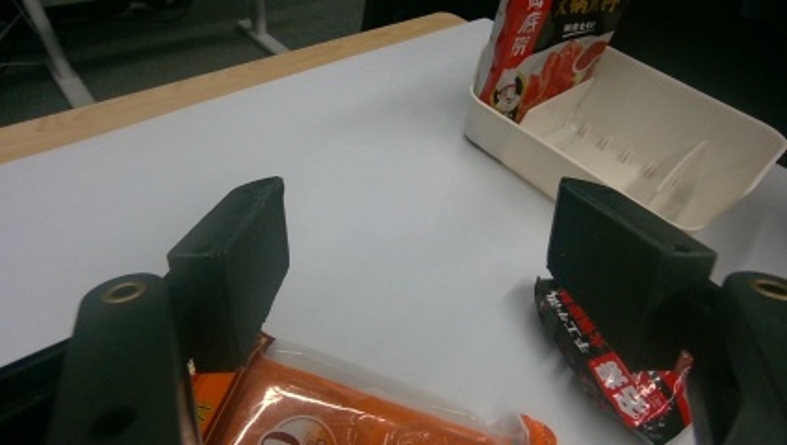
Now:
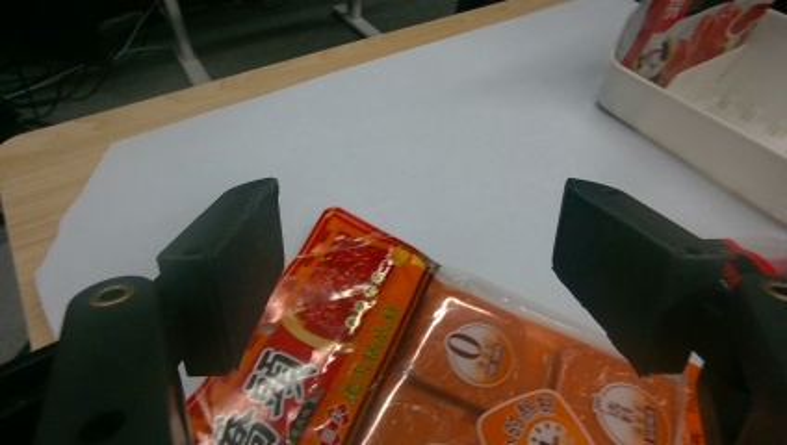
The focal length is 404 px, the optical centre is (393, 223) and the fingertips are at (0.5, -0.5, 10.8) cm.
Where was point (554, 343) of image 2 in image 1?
[391, 428]
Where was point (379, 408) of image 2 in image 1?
out of view
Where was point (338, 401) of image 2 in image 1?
out of view
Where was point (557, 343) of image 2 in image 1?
[395, 427]
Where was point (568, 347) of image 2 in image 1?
[405, 430]
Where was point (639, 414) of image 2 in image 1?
out of view
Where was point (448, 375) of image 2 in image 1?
out of view
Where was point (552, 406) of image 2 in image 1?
out of view
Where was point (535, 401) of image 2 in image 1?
out of view
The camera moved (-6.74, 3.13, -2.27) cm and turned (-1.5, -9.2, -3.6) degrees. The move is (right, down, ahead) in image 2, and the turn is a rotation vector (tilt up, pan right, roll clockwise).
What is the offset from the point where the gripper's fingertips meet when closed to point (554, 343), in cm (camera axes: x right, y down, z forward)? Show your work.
In image 1: (391, 428)
Lens distortion: small
With the camera's turn undone = (391, 428) rotated by (1.5, 9.2, 3.6) degrees = (443, 418)
Parallax in x = 443 − 554 = -111 px
Pixels from centre = 443 − 393 = 50 px
Depth = (focal length × move right − pixels from centre × move ahead) / parallax = (404 × (-6.74) − 50 × (-2.27)) / (-111) = (-2722.96 − (-113.5)) / (-111) = -2609.46 / (-111) = 23.5 cm
Right of the camera = (x − centre x) × depth / focal length = (554 − 393) × 23.5 / 404 = 9.4 cm
Down from the camera = (y − centre y) × depth / focal length = (343 − 223) × 23.5 / 404 = 7.0 cm
From the fingertips = (right, down, depth) − fingertips = (9.4, 7.0, 23.5) − (0.5, -0.5, 10.8) = (8.9, 7.5, 12.7) cm
Between the fingers? no
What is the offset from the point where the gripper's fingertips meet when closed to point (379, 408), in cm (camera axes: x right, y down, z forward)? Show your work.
In image 1: out of view, so can't triangulate
Estimated depth ≈ 20.0 cm
Right of the camera = (x − centre x) × depth / focal length = (379 − 393) × 20.0 / 404 = -0.7 cm
Down from the camera = (y − centre y) × depth / focal length = (408 − 223) × 20.0 / 404 = 9.2 cm
From the fingertips = (right, down, depth) − fingertips = (-0.7, 9.2, 20.0) − (0.5, -0.5, 10.8) = (-1.2, 9.7, 9.2) cm
Between the fingers? no
